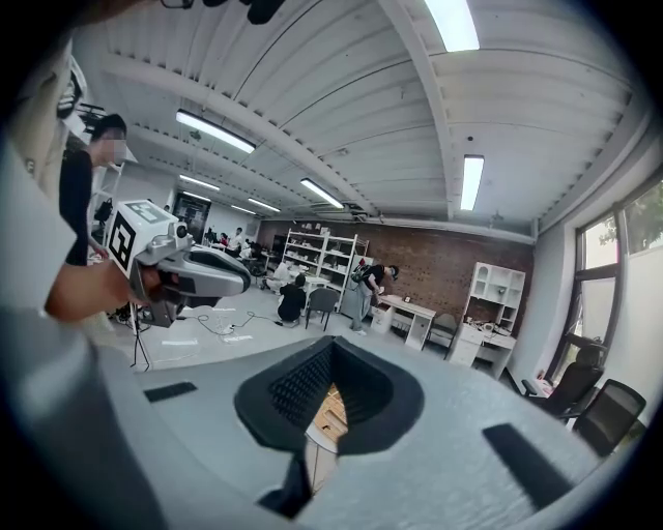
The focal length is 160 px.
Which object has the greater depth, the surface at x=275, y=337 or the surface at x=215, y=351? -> The surface at x=275, y=337
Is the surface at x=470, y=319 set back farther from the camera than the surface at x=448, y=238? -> Nope
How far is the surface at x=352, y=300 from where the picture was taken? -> 11.6 ft
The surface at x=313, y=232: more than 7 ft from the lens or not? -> Yep
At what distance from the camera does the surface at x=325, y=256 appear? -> 15.4 ft
